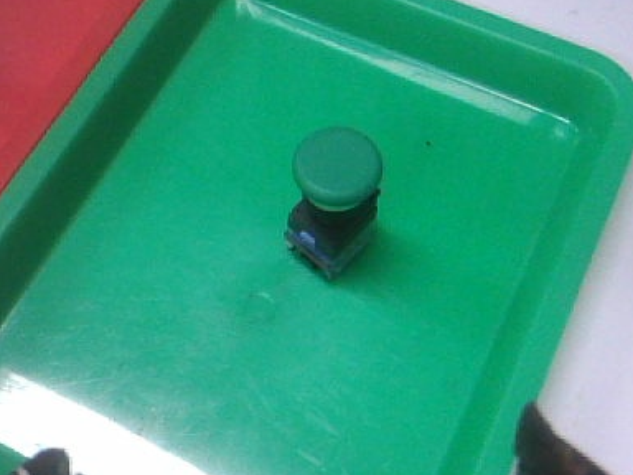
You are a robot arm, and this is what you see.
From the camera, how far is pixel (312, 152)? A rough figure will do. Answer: 34 centimetres
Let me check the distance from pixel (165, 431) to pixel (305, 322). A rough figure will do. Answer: 8 centimetres
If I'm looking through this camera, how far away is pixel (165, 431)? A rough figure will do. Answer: 36 centimetres
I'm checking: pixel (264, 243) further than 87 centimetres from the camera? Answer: no
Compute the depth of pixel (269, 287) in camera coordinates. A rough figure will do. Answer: 39 centimetres
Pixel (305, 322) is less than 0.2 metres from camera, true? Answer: no
